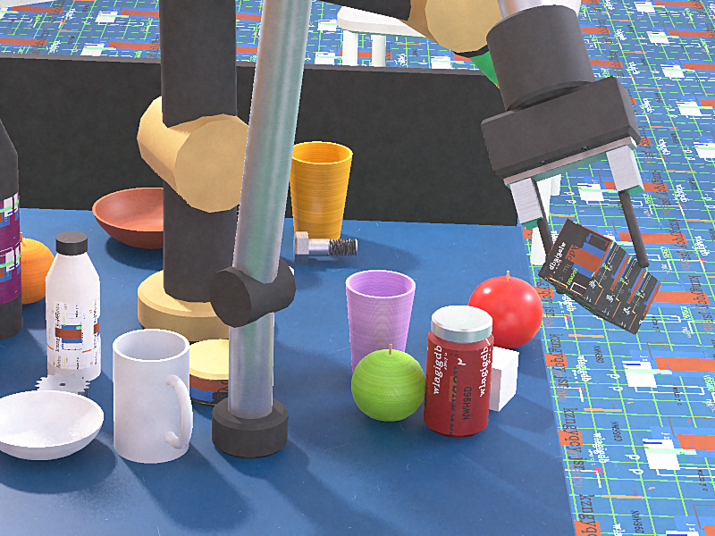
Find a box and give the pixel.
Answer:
[600,276]

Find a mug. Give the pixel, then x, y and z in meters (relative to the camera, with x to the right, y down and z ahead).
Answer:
[151,396], at (-0.182, 0.114, 1.821)

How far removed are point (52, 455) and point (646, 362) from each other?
6.267 feet

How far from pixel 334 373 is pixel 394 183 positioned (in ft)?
1.937

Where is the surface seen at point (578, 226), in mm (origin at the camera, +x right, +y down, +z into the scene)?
(159, -30, 1479)

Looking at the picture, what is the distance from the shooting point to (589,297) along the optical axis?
148.3cm

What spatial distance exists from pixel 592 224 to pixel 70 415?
237.7cm

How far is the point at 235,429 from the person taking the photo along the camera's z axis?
184.8 cm

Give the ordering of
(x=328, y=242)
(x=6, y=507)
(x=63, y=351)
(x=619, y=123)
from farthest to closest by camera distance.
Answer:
(x=328, y=242)
(x=63, y=351)
(x=6, y=507)
(x=619, y=123)

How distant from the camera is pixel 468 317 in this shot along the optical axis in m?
1.890

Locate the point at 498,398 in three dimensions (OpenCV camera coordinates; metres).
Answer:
(0.134, 0.125, 1.961)

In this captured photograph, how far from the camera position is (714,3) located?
570.6 cm

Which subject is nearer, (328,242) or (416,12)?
(416,12)

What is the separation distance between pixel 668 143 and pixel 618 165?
3101mm

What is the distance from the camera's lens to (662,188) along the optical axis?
14.289 ft

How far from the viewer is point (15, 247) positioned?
204.9cm

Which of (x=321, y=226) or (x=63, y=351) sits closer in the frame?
(x=63, y=351)

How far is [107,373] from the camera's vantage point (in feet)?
6.593

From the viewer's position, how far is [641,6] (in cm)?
564.5
